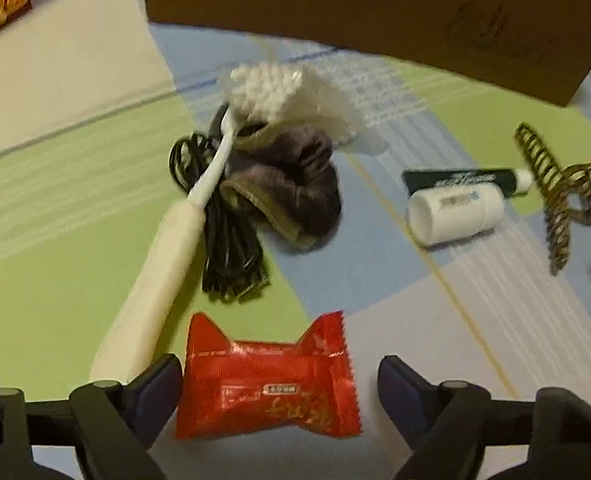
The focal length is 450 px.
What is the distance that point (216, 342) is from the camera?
0.171m

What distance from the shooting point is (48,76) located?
26.8 centimetres

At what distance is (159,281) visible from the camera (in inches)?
7.08

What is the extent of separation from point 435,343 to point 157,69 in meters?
0.240

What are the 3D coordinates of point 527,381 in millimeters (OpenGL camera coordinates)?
(116, -69, -197)

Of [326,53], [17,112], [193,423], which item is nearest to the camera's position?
[193,423]

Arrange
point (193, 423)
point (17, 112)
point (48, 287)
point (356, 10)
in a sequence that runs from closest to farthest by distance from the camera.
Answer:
point (193, 423) < point (48, 287) < point (17, 112) < point (356, 10)

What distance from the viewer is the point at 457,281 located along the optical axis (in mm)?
222

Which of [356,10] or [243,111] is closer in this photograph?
[243,111]

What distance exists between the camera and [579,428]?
76mm

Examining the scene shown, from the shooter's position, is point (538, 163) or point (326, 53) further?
point (326, 53)

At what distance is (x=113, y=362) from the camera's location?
162mm

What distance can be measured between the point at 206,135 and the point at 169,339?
12.2 centimetres

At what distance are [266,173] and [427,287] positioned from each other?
9.7 centimetres

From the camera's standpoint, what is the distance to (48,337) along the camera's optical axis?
182 mm

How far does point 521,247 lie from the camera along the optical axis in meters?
0.237

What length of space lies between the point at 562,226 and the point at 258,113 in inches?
7.17

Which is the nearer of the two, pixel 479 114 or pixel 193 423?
pixel 193 423

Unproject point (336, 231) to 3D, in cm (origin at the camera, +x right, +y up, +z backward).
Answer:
(2.1, 0.4, -22.9)

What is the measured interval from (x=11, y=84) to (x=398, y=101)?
270mm

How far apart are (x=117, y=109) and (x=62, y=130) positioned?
0.037m

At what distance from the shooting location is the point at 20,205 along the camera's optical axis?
0.216 meters

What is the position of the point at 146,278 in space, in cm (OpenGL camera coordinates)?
(-6.2, -1.6, -18.1)
